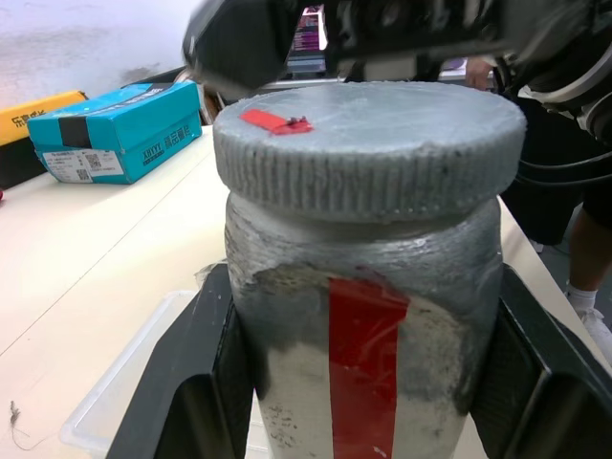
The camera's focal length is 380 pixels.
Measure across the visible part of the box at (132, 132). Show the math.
Real span: about 29.2 cm
Edges: (43, 163), (198, 111)
Apparent span = sqrt((198 - 43)^2 + (163 - 111)^2) = 163 px
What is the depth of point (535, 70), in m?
0.250
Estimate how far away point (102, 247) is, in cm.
43.0
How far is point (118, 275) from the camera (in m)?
0.378
